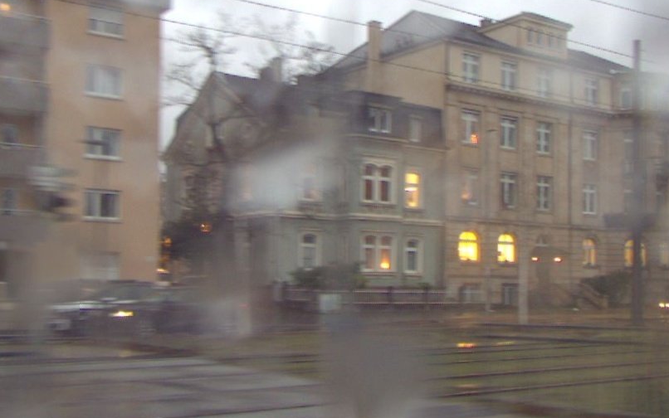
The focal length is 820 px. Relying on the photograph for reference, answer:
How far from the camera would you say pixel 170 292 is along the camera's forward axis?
14.9 meters

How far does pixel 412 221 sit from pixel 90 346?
37375 mm

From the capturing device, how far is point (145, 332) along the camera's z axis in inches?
778

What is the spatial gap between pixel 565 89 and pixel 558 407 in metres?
54.1

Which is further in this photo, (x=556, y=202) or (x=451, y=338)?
(x=556, y=202)

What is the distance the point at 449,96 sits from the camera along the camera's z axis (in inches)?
2086

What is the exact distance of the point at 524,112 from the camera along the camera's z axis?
57318 mm

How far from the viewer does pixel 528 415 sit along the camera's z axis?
343 inches

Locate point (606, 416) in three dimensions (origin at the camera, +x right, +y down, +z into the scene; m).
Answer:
(2.67, 1.99, 8.34)

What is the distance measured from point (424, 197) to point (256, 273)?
1237 cm

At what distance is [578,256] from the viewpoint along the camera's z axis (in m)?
60.0

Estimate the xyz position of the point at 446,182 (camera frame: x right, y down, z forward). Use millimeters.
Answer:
(6963, -1563, 52620)

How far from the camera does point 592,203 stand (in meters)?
61.9

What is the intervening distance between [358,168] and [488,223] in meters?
12.3

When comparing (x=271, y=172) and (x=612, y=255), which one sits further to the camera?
(x=612, y=255)

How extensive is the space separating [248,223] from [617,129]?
101 feet

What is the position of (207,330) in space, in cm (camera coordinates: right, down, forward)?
(-311, 285, 1959)

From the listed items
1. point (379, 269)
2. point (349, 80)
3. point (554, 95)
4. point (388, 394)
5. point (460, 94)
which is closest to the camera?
point (349, 80)

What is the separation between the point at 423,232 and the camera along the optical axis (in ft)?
168

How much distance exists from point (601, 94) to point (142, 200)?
38289mm

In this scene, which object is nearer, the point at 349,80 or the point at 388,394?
the point at 349,80

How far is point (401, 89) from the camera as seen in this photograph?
55449mm

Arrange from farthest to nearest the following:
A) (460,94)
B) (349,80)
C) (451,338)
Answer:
(460,94) > (451,338) > (349,80)
